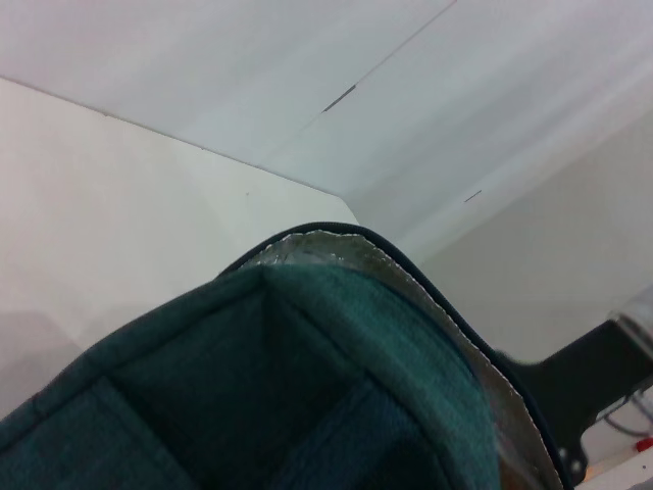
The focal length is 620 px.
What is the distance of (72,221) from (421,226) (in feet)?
3.404

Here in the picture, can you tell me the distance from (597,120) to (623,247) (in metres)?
0.398

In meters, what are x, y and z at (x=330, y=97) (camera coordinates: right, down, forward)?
(0.010, -0.160, 0.661)

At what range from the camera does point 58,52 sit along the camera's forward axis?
0.422 metres

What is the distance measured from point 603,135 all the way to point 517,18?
91.8cm

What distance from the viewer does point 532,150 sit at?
127.4 cm

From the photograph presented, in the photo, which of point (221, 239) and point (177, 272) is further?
point (221, 239)

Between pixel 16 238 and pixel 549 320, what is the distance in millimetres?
1516

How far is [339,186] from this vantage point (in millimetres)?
902

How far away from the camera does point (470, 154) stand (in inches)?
42.66

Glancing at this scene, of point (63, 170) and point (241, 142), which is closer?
point (63, 170)

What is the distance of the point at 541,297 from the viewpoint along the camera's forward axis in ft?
5.389

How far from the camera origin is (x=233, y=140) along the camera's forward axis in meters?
0.637

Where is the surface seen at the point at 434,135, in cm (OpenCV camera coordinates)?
(16.7, -16.5, 91.3)

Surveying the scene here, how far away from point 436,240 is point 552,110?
0.528 metres

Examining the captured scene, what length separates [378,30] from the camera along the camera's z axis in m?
0.592

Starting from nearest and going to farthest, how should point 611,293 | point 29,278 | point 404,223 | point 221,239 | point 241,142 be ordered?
point 29,278
point 221,239
point 241,142
point 404,223
point 611,293

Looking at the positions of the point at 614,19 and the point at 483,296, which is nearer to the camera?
the point at 614,19

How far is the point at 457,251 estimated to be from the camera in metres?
1.694

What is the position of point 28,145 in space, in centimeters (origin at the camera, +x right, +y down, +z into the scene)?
(-18.7, -6.6, 40.2)

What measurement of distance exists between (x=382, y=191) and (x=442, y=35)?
37.7cm

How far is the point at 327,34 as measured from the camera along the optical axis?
558mm

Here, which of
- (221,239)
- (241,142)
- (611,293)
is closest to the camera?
(221,239)
